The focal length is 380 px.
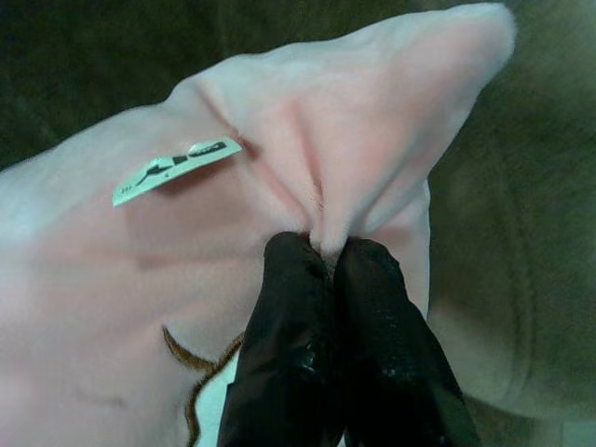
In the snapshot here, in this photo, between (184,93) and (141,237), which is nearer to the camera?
(141,237)

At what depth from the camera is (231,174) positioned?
0.111 meters

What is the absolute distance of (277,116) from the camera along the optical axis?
0.107m

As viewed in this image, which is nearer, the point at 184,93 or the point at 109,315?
the point at 109,315

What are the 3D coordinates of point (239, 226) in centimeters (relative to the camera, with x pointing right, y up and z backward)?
(-1.6, -0.2, -10.5)

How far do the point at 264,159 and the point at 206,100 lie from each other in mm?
36

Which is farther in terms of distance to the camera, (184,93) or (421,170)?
(184,93)

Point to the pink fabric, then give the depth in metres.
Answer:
[335, 176], 0.094 metres

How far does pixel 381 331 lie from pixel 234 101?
85mm

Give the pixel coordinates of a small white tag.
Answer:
(172, 169)

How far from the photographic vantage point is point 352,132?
0.096 m

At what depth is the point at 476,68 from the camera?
9.8 centimetres

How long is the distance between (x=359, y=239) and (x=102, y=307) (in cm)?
7.2

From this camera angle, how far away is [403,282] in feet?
0.242

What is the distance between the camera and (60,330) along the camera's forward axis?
0.105 m

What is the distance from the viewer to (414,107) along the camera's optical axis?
0.320 ft

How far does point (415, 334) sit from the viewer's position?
0.205 feet

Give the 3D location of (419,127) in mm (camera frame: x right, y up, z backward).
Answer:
(32, 25, -99)
